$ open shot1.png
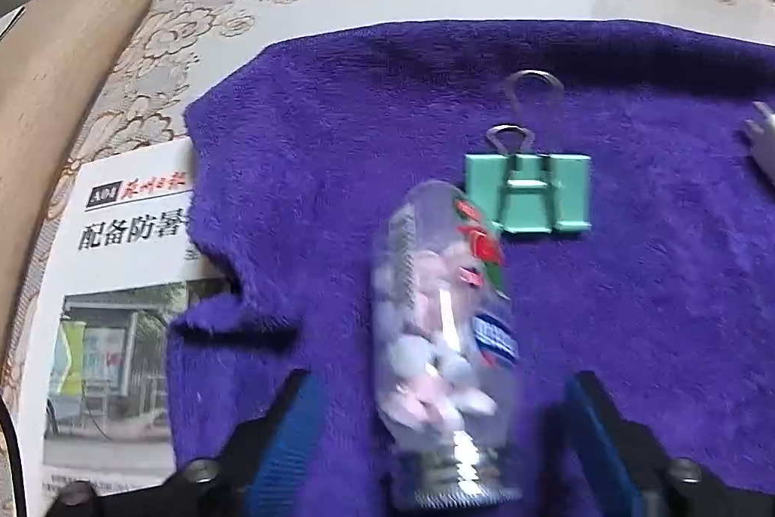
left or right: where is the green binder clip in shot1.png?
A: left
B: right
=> B: right
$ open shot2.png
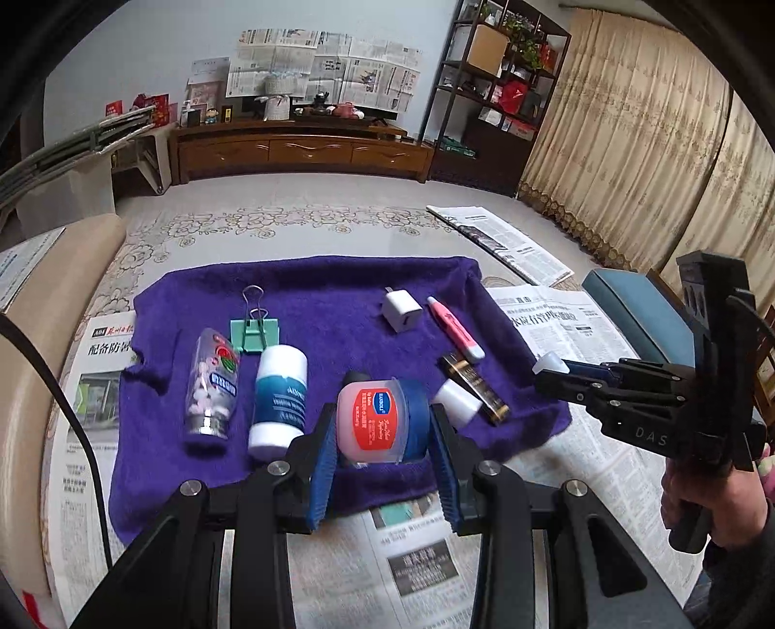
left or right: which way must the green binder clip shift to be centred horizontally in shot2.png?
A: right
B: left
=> A: right
